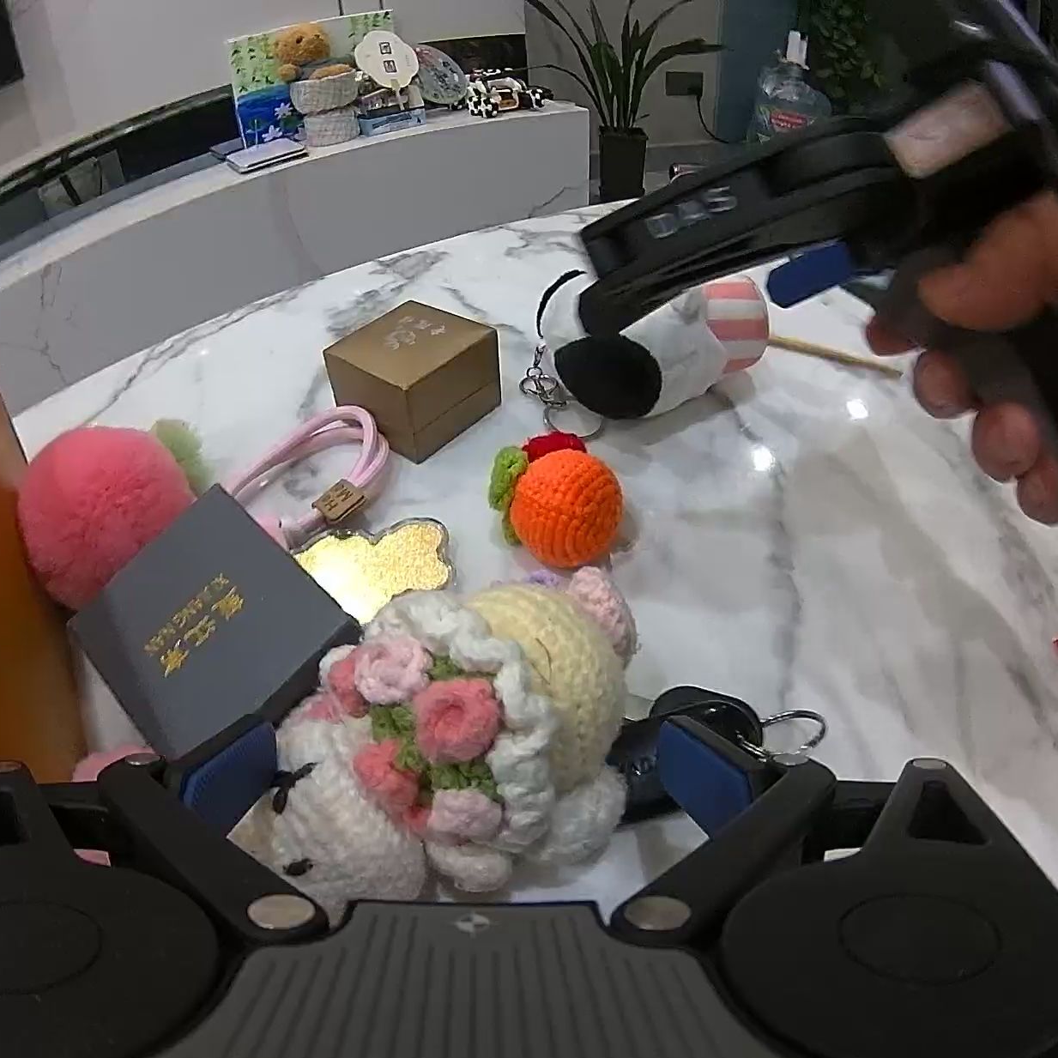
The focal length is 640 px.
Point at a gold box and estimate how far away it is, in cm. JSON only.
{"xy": [416, 376], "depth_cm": 25.6}
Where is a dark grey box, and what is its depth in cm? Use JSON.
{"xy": [211, 634], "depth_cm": 18.2}
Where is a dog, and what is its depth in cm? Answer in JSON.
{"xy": [640, 360], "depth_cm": 23.8}
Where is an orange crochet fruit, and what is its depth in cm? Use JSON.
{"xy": [565, 510], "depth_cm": 21.5}
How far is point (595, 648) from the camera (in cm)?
14.6
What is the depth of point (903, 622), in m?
0.210
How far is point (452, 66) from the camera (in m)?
1.186
